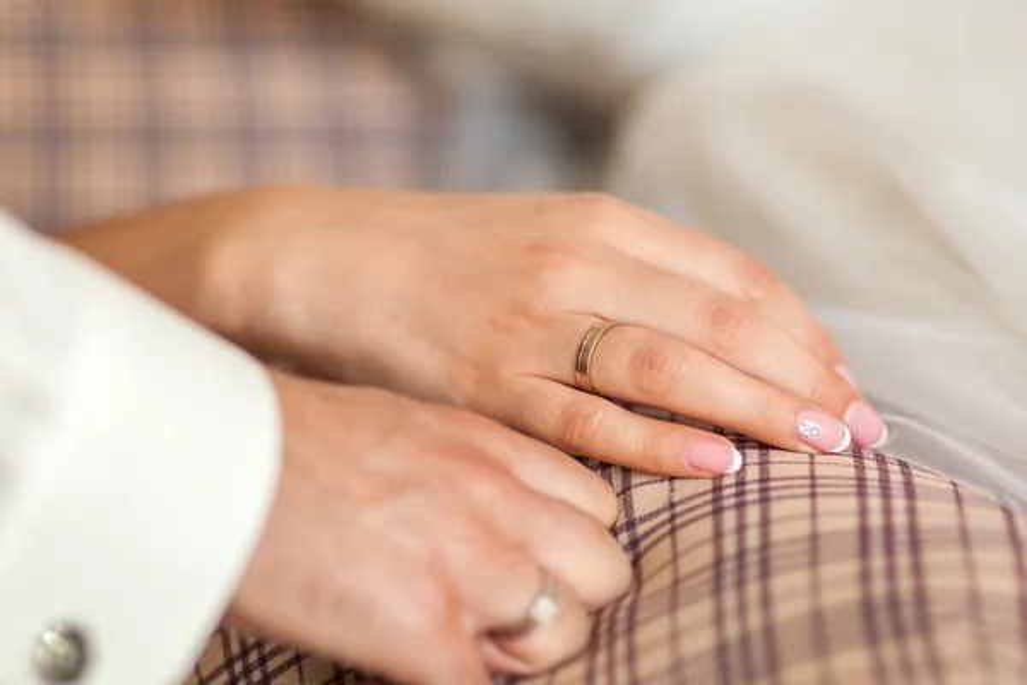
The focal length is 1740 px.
- depth of pixel (x=800, y=28): 53.5cm
- the gold wedding ring near (x=589, y=353) depth from viewpoint: 45.5cm
- pixel (x=65, y=358) depth (from camera): 36.1cm
- foreground pick, pixel (x=469, y=341) vs pixel (x=235, y=540): pixel (x=235, y=540)
- measured distance pixel (x=235, y=540) to the gold wedding ring near (x=589, y=353): 12.0cm
- true distance pixel (x=65, y=358) to pixel (x=800, y=28): 27.1cm
